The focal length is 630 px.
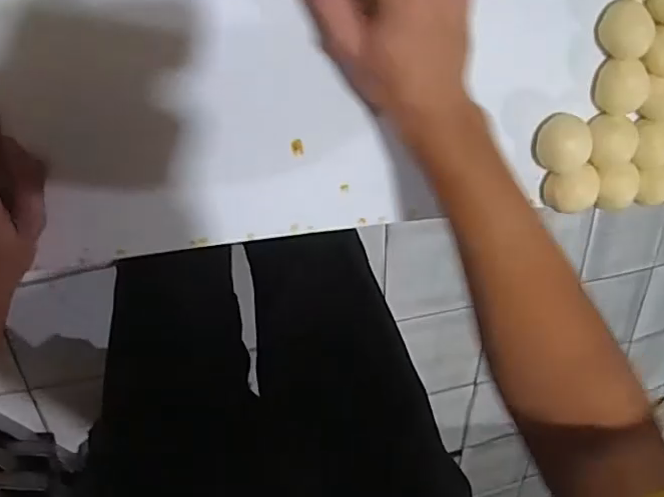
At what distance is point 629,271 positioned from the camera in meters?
1.730

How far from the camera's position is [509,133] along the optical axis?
1.542ft

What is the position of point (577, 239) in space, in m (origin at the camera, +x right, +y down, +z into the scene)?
(0.679, -0.033, 1.640)

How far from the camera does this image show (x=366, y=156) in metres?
0.447

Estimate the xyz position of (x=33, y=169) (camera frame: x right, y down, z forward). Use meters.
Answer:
(-0.188, -0.052, 0.360)

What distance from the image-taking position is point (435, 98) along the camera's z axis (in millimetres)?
362

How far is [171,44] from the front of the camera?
0.372 metres

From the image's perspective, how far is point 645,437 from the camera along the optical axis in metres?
0.318

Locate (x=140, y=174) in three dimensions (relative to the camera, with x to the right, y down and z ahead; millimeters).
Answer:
(-128, -51, 404)

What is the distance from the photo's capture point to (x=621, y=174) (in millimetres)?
491

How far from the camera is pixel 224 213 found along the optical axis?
1.435 feet

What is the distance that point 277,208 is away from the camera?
449 mm
